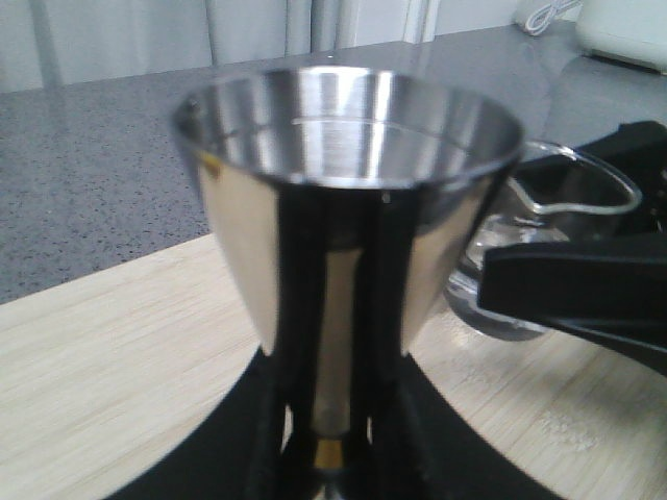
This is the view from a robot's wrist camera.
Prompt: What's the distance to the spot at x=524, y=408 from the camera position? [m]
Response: 0.206 m

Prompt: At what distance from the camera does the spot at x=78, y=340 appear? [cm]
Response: 20.7 cm

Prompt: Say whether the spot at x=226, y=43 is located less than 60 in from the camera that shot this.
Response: Yes

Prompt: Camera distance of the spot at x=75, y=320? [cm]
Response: 21.6 cm

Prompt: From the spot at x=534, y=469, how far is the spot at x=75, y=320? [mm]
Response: 187 mm

